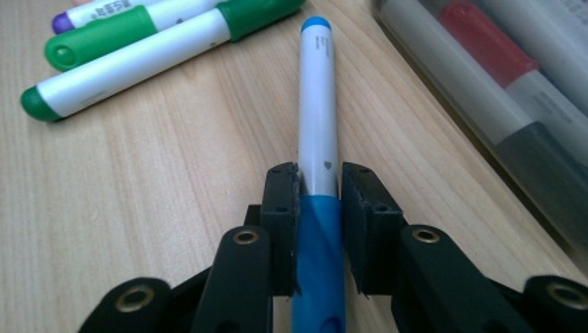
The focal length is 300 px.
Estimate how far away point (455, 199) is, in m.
0.116
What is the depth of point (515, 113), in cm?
11.0
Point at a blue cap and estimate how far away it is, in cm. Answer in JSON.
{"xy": [316, 20], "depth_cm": 13.6}
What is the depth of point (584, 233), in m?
0.099
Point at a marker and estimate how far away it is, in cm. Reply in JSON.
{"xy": [82, 86], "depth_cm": 12.1}
